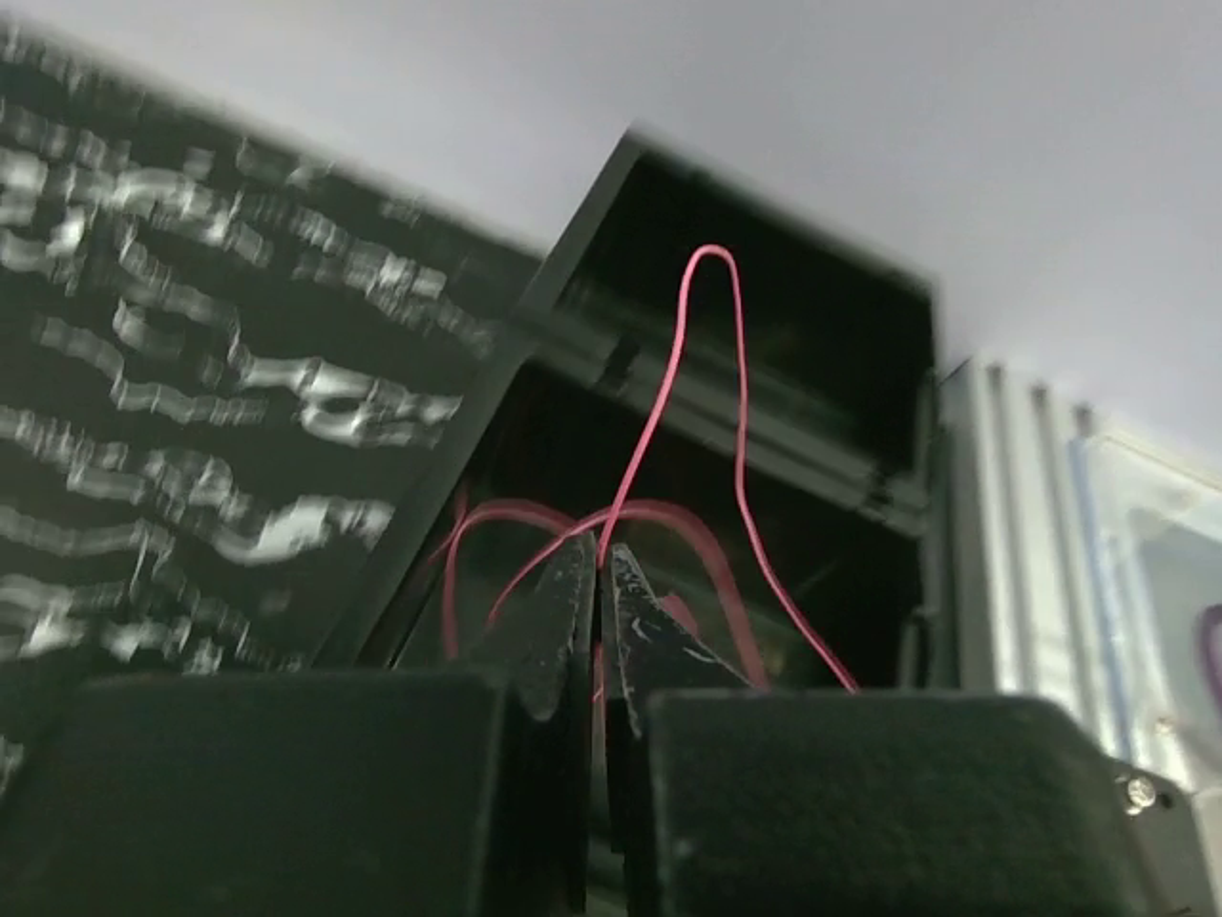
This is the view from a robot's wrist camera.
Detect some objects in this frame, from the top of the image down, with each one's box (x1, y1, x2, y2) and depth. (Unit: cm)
black plastic organizer: [321, 134, 941, 688], 32.8 cm
clear plastic container: [1086, 436, 1222, 802], 38.7 cm

